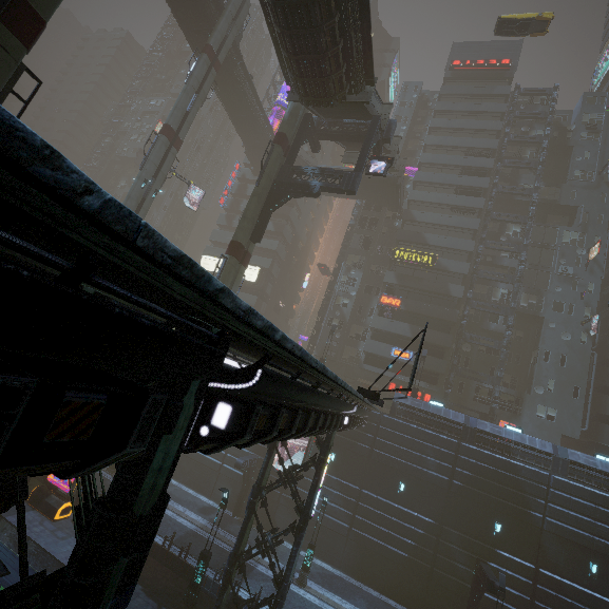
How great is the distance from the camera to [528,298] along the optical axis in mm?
40651

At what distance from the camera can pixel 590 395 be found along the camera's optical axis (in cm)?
3635

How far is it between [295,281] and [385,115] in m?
36.4

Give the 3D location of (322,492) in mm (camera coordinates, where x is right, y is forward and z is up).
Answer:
(1373, 27769, -15238)

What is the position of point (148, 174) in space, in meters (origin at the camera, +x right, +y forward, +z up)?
(-12.80, 26.86, 10.61)

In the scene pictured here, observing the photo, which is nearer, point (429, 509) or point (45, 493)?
point (45, 493)

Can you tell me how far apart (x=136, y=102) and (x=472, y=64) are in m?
63.4

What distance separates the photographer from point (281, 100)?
190 feet

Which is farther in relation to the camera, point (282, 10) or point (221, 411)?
point (282, 10)

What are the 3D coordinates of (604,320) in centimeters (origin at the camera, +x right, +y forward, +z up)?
(3425, 4025, -176)

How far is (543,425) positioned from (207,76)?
4767cm

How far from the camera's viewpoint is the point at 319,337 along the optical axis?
42.9 metres

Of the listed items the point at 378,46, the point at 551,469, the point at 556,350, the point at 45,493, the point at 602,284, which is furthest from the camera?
the point at 378,46

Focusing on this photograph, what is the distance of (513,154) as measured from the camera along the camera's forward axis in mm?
46795

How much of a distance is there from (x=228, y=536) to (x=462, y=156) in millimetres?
49298

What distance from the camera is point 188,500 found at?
91.9 ft

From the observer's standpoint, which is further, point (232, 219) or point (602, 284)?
point (232, 219)

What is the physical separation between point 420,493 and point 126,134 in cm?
7721

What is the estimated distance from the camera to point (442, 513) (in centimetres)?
2585

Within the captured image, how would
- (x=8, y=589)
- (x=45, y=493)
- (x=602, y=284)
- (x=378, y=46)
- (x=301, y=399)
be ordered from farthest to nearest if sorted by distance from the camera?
(x=378, y=46), (x=602, y=284), (x=45, y=493), (x=301, y=399), (x=8, y=589)

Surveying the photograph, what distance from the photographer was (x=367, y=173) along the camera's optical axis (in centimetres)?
2346

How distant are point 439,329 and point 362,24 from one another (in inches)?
1200

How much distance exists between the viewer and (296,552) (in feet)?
49.9
